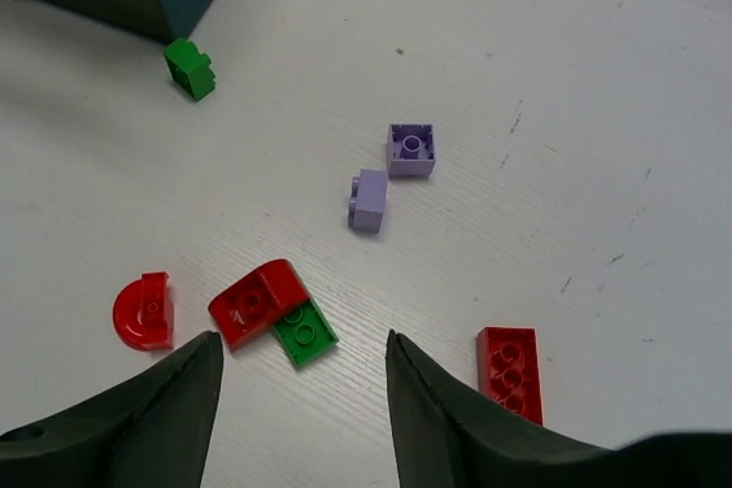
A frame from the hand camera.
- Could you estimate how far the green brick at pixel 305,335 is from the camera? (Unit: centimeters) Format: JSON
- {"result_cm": 33.2}
